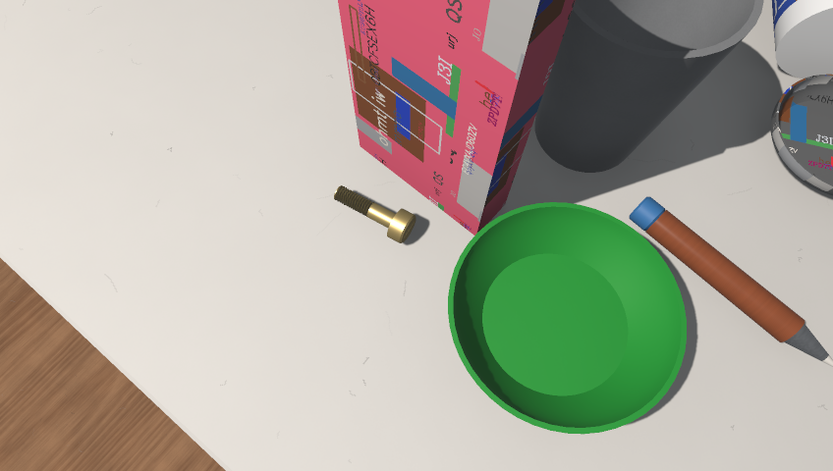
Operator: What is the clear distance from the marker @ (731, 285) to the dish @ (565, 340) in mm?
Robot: 19
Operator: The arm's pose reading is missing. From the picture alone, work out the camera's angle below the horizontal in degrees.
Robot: 67
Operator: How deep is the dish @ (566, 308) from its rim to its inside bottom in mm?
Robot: 21
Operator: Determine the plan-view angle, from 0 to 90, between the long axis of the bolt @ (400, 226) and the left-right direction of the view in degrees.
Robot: 30
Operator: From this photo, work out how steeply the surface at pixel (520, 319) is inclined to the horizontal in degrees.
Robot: 0
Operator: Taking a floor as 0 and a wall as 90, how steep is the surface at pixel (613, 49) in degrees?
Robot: 84
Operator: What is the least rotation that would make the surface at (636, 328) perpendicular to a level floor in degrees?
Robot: 41
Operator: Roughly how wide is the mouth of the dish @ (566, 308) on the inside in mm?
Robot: 94
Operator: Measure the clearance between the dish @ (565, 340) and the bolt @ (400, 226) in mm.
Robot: 30
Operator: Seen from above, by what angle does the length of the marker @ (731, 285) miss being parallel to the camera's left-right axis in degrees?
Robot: 46
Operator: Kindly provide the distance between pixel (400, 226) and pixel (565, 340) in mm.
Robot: 90
